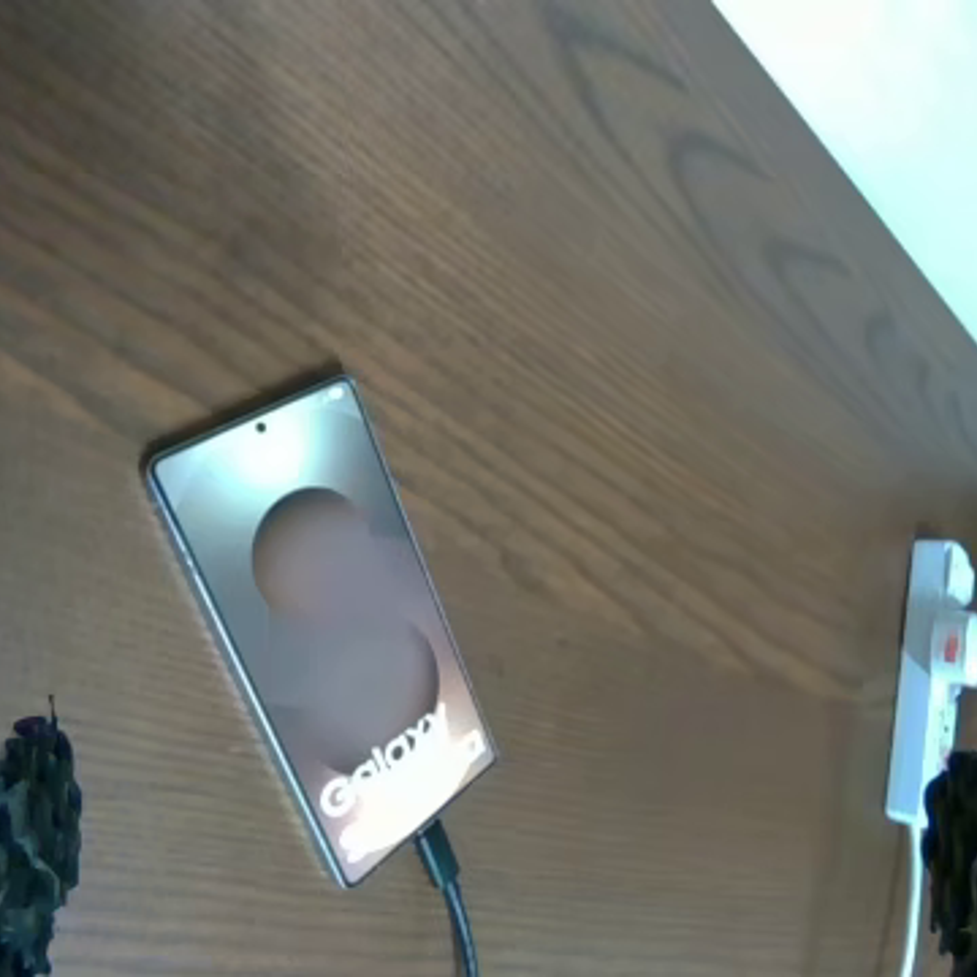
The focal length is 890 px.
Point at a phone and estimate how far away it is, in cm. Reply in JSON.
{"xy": [278, 500], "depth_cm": 28.3}
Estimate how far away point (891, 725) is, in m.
0.630
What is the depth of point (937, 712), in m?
0.625
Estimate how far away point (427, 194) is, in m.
0.342
